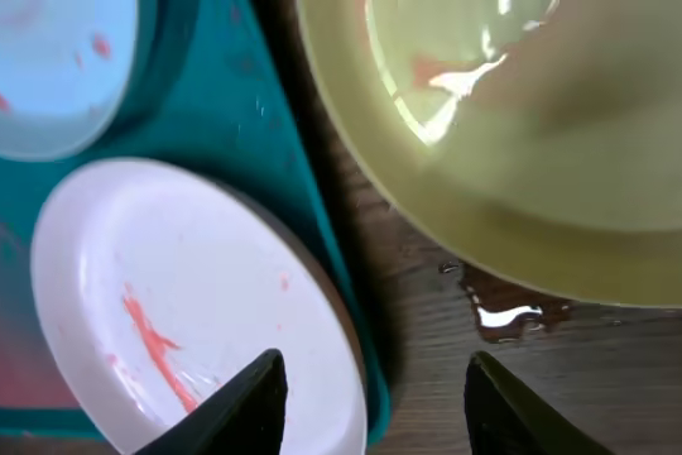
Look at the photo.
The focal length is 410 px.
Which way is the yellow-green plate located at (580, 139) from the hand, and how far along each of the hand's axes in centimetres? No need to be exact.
6 cm right, 4 cm up, 6 cm forward.
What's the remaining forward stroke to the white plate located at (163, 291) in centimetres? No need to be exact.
Approximately 10 cm.
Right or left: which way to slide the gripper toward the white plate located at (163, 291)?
Left.
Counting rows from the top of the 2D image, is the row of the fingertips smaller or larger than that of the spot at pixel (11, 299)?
Larger.
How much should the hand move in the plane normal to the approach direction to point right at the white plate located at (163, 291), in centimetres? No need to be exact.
11 cm left, 5 cm down.
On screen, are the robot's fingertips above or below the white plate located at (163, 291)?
Below.
